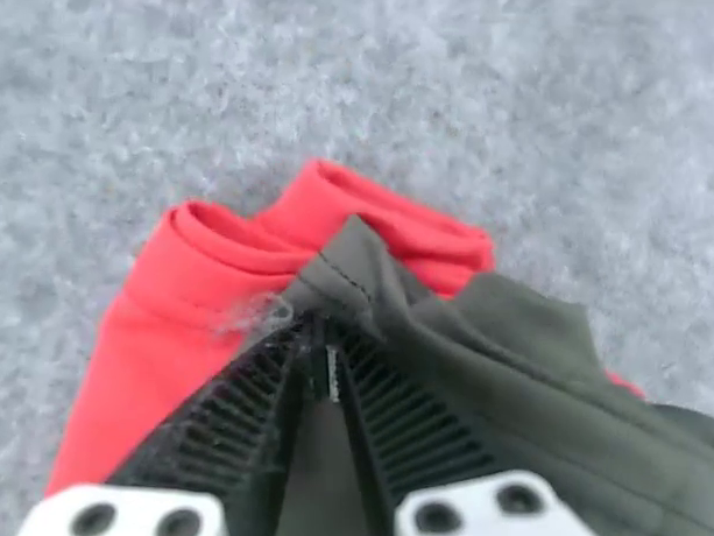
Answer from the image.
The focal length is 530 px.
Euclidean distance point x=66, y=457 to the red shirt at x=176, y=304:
4.1 centimetres.
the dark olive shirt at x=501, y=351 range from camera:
13.9 centimetres.
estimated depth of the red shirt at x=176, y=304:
11.8 centimetres.
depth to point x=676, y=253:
20.4 centimetres.
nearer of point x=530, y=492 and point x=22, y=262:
Point x=530, y=492.
